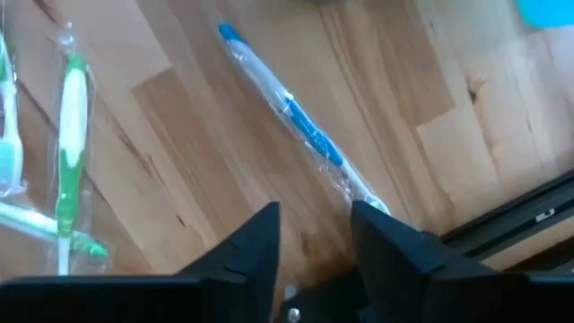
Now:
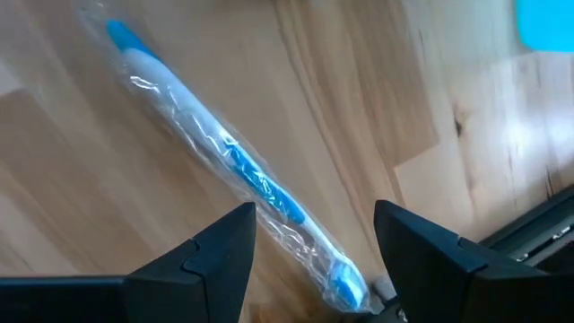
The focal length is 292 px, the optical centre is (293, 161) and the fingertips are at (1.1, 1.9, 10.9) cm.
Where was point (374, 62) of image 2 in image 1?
[394, 47]
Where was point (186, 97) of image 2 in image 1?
[259, 64]
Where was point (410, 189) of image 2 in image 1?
[431, 145]
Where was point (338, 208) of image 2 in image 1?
[369, 156]
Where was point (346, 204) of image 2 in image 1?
[375, 153]
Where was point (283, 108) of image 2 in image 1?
[326, 78]
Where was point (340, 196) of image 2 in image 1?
[370, 147]
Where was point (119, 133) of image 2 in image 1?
[220, 91]
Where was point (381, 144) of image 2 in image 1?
[404, 109]
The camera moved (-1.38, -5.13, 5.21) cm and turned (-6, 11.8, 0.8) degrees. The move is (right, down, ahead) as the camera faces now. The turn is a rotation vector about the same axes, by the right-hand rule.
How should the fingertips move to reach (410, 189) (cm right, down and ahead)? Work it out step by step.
Same point in image 1: (431, 145)
Lens distortion: small
Corrected for the turn = (431, 145) rotated by (6, -11.8, -0.8) degrees = (364, 115)
Shift in y = 115 - 189 = -74 px
Pixels from centre = 115 - 161 = -46 px
Depth = (focal length * move down - pixels from centre * move ahead) / shift = (292 * (-5.13) - (-46) * 5.21) / (-74) = (-1497.96 - (-239.66)) / (-74) = -1258.3 / (-74) = 17.0 cm
Right of the camera = (x - centre x) * depth / focal length = (410 - 293) * 17.0 / 292 = 6.8 cm
Down from the camera = (y - centre y) * depth / focal length = (189 - 161) * 17.0 / 292 = 1.6 cm
Offset = (right, down, depth) - fingertips = (6.8, 1.6, 17.0) - (1.1, 1.9, 10.9) = (5.7, -0.3, 6.1) cm
Between the fingers? no
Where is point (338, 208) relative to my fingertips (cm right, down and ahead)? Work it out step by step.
Same point in image 1: (369, 156)
Lens distortion: small
Corrected for the turn = (369, 156) rotated by (6, -11.8, -0.8) degrees = (307, 125)
Shift in y = 125 - 208 = -83 px
Pixels from centre = 125 - 161 = -36 px
Depth = (focal length * move down - pixels from centre * move ahead) / shift = (292 * (-5.13) - (-36) * 5.21) / (-83) = (-1497.96 - (-187.56)) / (-83) = -1310.4 / (-83) = 15.8 cm
Right of the camera = (x - centre x) * depth / focal length = (338 - 293) * 15.8 / 292 = 2.4 cm
Down from the camera = (y - centre y) * depth / focal length = (208 - 161) * 15.8 / 292 = 2.5 cm
Offset = (right, down, depth) - fingertips = (2.4, 2.5, 15.8) - (1.1, 1.9, 10.9) = (1.3, 0.6, 4.9) cm
Between the fingers? no
